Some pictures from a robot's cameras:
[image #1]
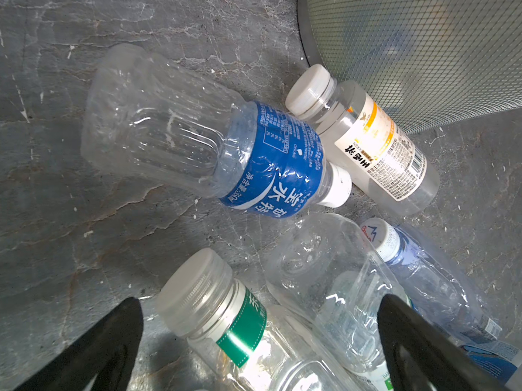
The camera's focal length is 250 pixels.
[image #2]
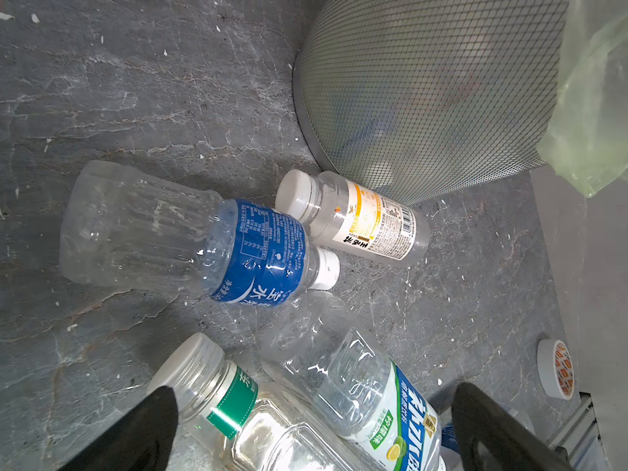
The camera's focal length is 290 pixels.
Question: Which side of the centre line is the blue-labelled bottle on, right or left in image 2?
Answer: left

